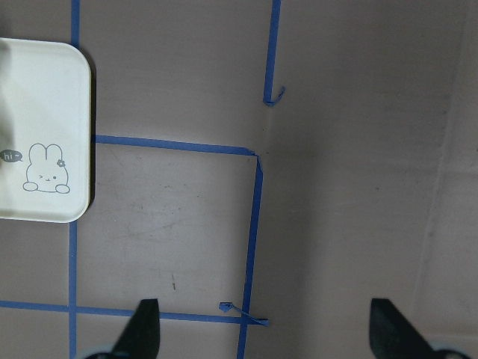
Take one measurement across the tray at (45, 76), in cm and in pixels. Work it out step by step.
Physical size ≈ 22.4 cm
Edges: (45, 42), (45, 221)
Size in the image = 221 − 42 = 179 px
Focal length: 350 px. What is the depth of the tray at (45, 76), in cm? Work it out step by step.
Distance = focal length × physical size / size in the image = 350 × 22.4 / 179 = 43.8 cm
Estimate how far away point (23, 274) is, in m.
0.471
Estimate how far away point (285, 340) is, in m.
0.500
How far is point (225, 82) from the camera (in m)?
0.435
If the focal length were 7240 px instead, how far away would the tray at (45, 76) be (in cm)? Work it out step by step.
Distance = focal length × physical size / size in the image = 7240 × 22.4 / 179 = 906.0 cm
